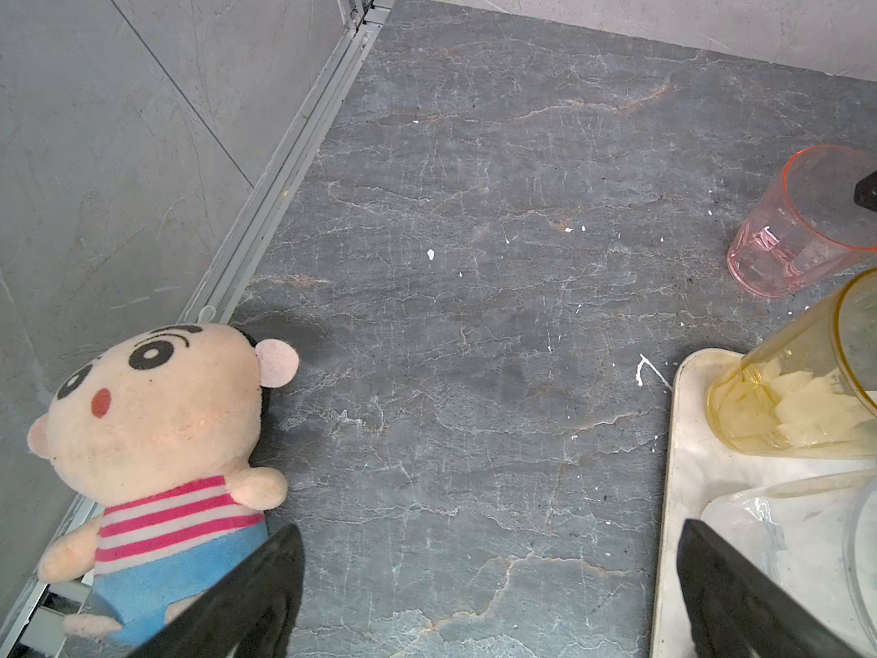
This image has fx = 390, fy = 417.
Question: Horizontal alignment with the boy plush at column 161, row 419 requires moving which way, left or right? Tell me briefly.
Answer: Going by the photo, left.

